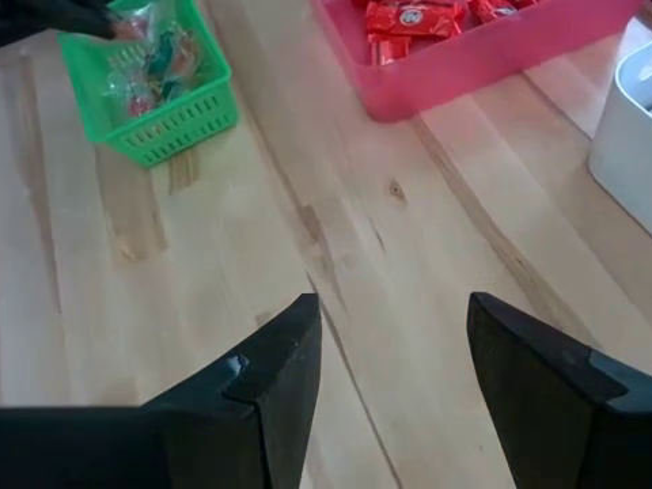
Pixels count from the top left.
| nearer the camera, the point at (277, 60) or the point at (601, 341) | point at (601, 341) |
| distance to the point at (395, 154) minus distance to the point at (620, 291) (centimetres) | 8 |
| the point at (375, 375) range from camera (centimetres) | 27 |
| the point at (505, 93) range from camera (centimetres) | 34 |
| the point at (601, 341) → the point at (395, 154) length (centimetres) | 19 |
